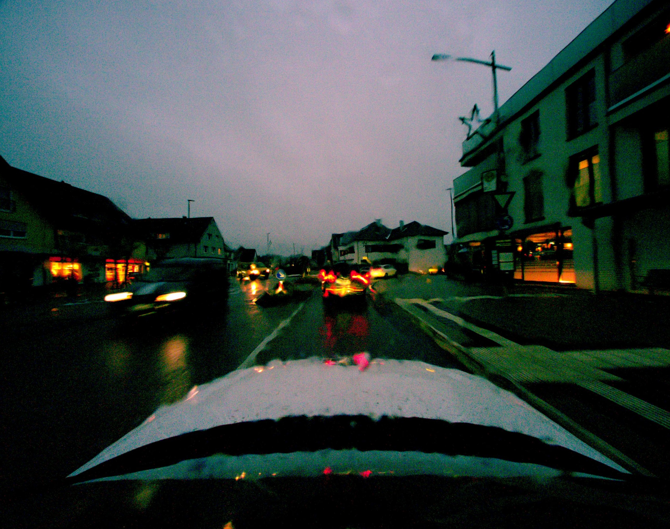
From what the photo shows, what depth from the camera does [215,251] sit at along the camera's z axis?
54.8 meters

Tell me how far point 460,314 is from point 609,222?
8.40 m

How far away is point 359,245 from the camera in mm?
54732

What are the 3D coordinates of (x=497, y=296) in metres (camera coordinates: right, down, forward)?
(5.77, 1.21, 9.15)

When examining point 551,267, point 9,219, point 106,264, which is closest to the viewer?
point 551,267

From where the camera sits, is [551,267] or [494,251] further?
[494,251]

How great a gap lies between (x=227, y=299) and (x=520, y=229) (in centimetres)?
1546

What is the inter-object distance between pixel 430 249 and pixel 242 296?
4361 cm

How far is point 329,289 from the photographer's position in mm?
9602

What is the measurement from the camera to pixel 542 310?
6.48 metres

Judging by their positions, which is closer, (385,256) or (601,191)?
(601,191)

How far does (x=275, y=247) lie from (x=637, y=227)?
13432 millimetres

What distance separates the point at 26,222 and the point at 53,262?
3926 mm

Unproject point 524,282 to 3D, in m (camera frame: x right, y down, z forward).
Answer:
(10.19, 1.08, 13.80)

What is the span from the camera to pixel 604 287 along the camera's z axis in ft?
32.1

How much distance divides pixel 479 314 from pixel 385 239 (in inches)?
1995

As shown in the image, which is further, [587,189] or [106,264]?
[106,264]

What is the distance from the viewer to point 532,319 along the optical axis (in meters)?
5.55

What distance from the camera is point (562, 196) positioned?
37.6 feet

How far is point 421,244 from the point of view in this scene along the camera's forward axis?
161ft

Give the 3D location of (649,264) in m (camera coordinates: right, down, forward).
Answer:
(10.47, 0.06, 8.46)

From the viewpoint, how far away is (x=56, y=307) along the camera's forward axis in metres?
9.01

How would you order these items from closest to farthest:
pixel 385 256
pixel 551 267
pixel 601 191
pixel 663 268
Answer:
pixel 663 268 → pixel 601 191 → pixel 551 267 → pixel 385 256
